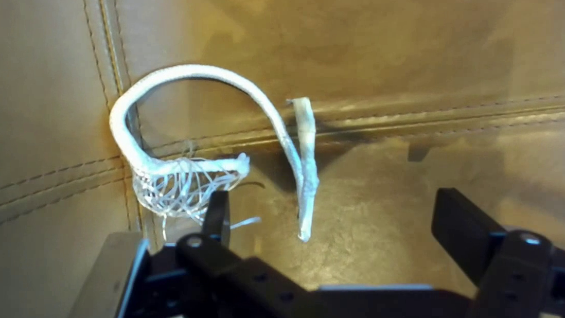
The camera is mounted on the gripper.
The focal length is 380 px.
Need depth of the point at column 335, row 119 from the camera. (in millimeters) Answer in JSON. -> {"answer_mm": 202}
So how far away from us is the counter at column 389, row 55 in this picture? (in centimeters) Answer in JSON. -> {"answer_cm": 19.3}
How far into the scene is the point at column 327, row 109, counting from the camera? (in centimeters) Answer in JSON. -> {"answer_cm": 20.1}
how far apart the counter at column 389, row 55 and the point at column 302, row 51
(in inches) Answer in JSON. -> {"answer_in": 1.7}
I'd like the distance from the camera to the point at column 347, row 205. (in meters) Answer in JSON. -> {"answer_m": 0.213}
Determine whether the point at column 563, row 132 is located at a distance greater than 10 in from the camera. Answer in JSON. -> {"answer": false}
